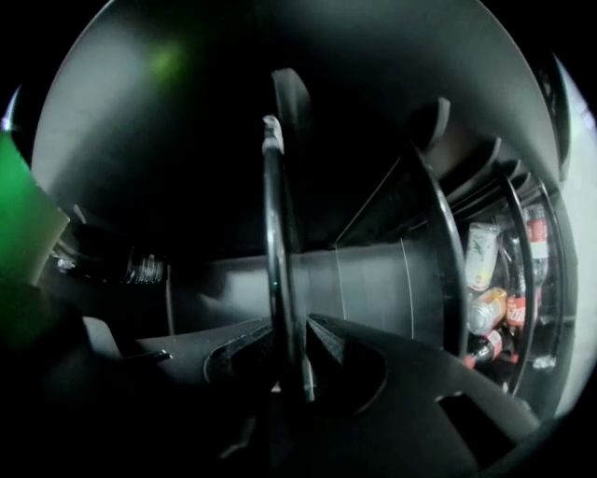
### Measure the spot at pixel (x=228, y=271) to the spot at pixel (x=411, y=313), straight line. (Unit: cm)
37.6 cm.

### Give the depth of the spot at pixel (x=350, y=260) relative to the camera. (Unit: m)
0.255 m.

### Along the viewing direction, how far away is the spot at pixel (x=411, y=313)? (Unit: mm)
215 mm.

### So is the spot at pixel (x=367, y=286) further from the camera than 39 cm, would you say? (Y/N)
N.

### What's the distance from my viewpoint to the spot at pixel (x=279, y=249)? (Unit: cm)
7.6 cm.

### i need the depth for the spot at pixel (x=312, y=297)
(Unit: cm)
24.2 cm.

